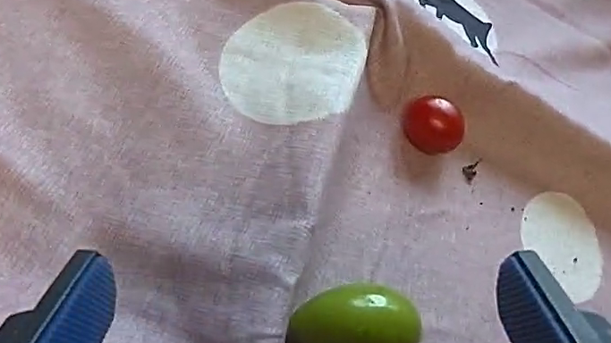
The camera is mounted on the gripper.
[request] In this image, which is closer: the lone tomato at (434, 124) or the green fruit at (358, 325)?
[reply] The green fruit is closest.
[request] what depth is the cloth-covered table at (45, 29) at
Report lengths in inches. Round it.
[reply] Maybe 8 inches.
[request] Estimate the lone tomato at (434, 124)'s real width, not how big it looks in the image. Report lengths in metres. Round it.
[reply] I'd put it at 0.03 metres.
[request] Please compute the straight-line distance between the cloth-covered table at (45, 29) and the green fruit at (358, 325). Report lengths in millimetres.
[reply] Approximately 170 millimetres.
